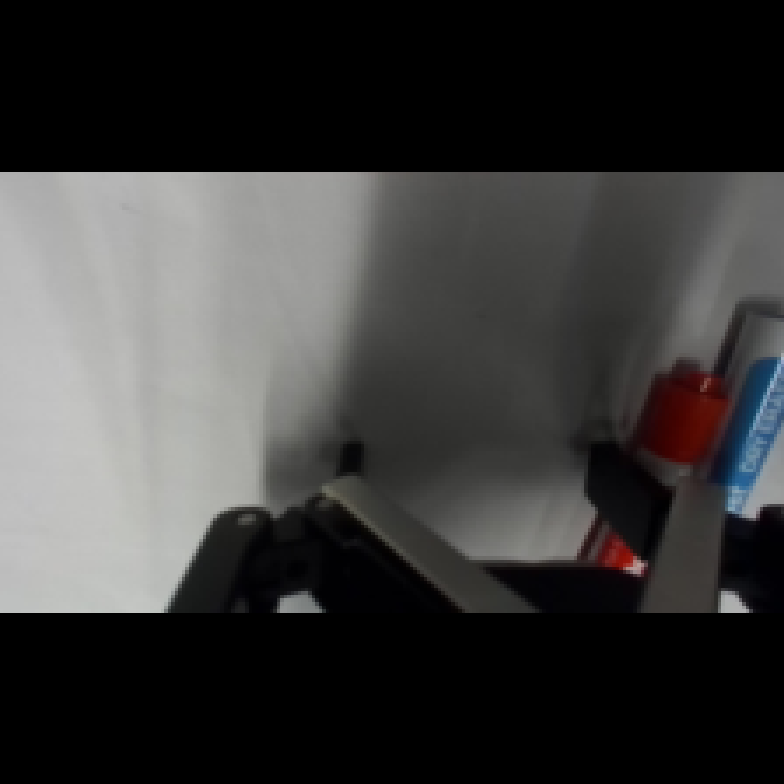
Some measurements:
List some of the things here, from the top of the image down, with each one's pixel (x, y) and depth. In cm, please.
1. blue and white marker: [754, 379]; 12.7 cm
2. red marker: [684, 414]; 12.5 cm

